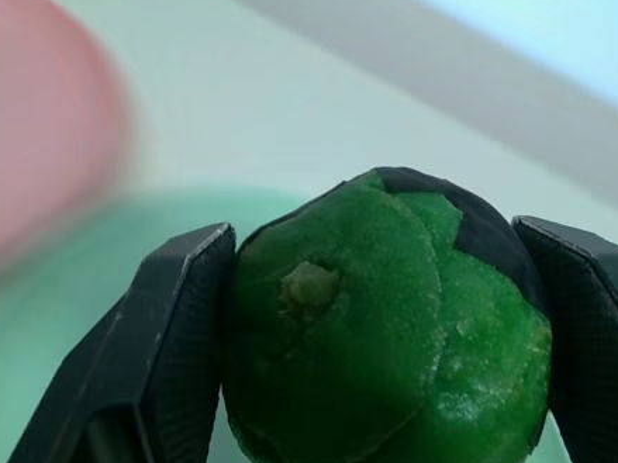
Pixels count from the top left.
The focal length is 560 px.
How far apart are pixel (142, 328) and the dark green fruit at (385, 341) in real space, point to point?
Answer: Around 2.9 cm.
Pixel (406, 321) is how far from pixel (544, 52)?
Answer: Somewhere around 54.2 cm.
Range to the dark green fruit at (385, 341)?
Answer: About 6.7 cm.
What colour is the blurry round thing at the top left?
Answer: It is pink.
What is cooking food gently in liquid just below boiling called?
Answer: Simmering
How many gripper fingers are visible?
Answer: Two gripper fingers are visible.
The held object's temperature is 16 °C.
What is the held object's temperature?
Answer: 16 °C
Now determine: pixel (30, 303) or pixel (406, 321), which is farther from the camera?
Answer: It's pixel (30, 303).
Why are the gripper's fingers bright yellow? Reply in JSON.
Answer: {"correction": "The gripper's fingers are black, not bright yellow."}
